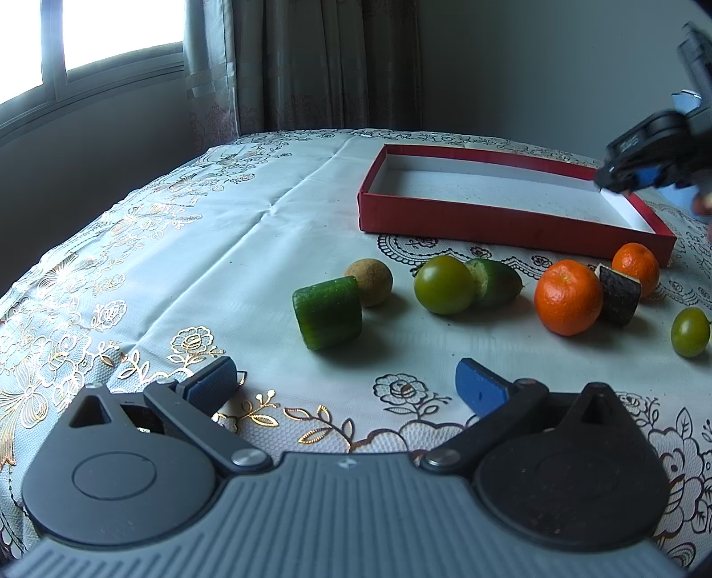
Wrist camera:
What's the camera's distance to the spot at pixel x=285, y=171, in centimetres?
42.9 centimetres

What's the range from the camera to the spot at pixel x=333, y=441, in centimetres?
12.8 centimetres

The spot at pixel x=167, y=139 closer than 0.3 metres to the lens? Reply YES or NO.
NO

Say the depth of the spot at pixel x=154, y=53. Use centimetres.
59.4 centimetres

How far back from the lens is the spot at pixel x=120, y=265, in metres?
0.253 metres

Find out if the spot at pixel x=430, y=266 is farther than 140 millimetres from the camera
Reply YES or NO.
YES

